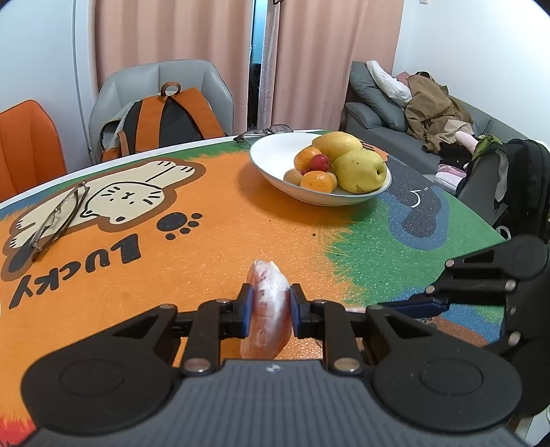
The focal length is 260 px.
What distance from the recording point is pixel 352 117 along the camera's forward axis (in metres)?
1.905

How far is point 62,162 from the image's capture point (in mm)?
639

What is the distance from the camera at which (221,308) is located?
0.355ft

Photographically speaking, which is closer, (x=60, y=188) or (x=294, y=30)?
(x=60, y=188)

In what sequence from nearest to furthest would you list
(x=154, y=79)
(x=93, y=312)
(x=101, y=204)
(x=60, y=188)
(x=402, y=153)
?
(x=93, y=312) → (x=101, y=204) → (x=60, y=188) → (x=154, y=79) → (x=402, y=153)

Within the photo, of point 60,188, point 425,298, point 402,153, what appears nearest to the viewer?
point 425,298

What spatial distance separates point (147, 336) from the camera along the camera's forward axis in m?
0.068

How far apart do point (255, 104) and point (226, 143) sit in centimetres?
136.5

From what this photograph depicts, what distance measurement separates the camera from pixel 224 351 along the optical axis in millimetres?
169

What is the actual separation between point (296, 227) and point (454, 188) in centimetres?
102.8

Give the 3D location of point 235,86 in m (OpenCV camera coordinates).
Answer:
(-0.225, -0.875, 1.384)

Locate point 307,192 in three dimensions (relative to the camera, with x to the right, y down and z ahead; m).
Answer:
(0.039, -0.041, 0.275)

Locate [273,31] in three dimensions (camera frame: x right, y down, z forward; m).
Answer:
(0.011, -1.213, 1.221)

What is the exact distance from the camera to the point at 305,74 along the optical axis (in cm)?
154.7

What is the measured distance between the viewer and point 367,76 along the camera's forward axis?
1.791 meters

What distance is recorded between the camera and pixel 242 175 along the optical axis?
1.198 ft

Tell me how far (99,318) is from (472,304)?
0.936 ft

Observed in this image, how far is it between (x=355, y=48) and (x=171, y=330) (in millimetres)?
2307

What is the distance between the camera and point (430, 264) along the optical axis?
0.827ft

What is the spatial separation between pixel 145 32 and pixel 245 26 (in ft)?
1.872

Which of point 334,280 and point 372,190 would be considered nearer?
point 334,280

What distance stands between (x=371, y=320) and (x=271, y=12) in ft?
5.643

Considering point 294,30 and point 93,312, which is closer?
point 93,312
